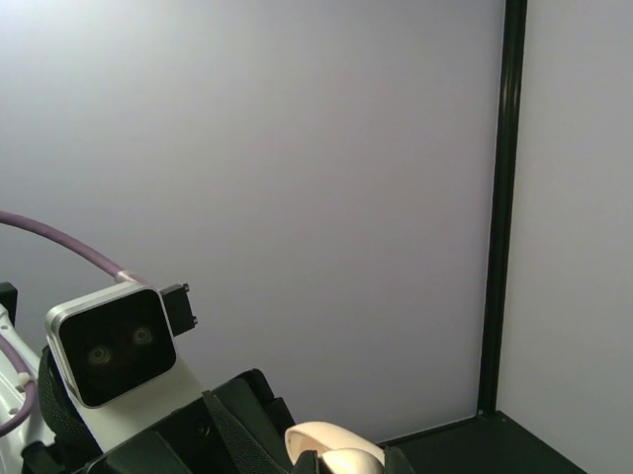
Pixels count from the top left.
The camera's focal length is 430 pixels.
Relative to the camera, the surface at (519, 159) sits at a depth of 81.6 cm.
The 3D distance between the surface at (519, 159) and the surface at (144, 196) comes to 68.2 cm.
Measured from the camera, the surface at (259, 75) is 68.7 cm away.
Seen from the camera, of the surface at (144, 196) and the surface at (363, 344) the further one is the surface at (363, 344).
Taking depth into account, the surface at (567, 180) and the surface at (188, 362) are 71.3 cm apart.
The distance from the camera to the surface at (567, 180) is 71.5 cm.
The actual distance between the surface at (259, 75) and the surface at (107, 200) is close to 30.1 cm.
